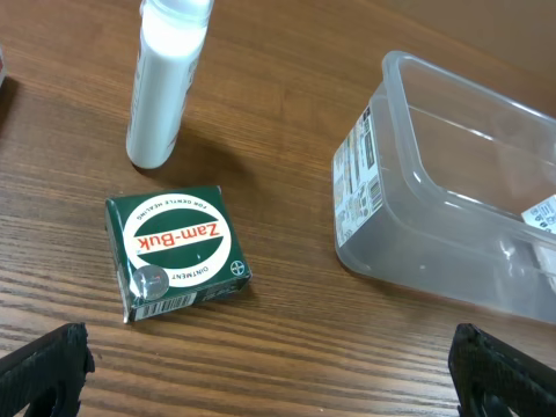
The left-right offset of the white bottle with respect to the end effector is 0.046 m left.
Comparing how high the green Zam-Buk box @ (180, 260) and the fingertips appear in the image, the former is higher.
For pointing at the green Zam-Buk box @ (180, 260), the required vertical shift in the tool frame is down.
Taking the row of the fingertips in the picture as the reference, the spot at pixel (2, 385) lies below it.
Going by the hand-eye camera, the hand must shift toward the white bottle up.
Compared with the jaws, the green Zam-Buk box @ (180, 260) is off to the left.
